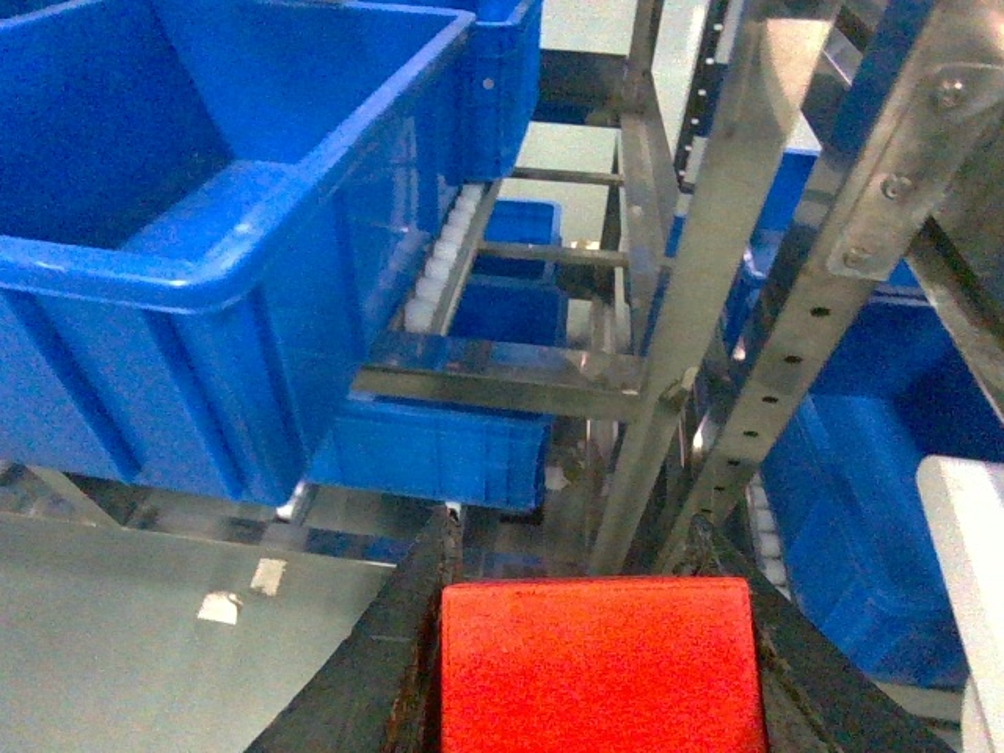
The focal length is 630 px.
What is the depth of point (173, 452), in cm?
33.5
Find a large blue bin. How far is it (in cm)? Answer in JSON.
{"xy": [231, 173], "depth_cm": 68.8}
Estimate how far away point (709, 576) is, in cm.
7.8
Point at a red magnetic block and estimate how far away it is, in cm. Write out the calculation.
Location: (607, 665)
Edges: (443, 665), (755, 665)
Span in the image = 755 − 443 = 312 px
Actual span ≈ 3.6 cm
Distance = focal length × actual span / span in the image = 630 × 3.6 / 312 = 7.3 cm
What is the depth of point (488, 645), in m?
0.069
